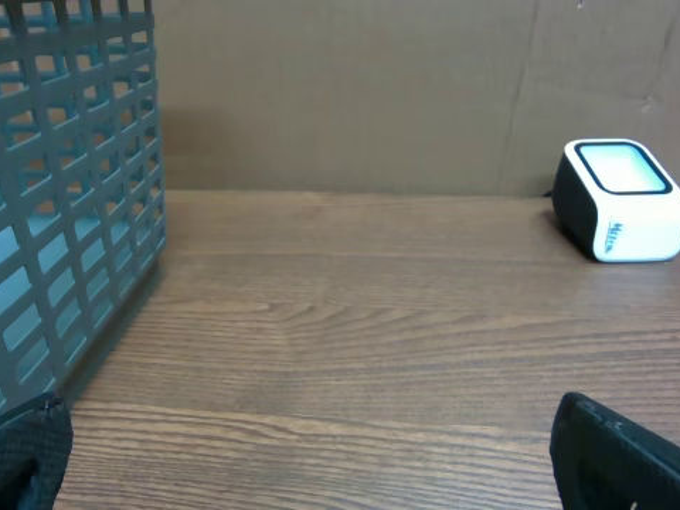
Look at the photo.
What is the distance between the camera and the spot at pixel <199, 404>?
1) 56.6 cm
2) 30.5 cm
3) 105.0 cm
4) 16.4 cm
2)
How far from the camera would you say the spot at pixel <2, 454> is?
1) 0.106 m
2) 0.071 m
2)
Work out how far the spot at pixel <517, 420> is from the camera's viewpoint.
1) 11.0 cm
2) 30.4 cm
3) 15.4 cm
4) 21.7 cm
2)
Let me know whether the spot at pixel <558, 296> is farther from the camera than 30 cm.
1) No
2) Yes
2)
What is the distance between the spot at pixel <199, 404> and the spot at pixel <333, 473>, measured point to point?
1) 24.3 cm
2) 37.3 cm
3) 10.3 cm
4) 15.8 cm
3)
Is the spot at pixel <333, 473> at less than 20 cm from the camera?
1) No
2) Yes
1)
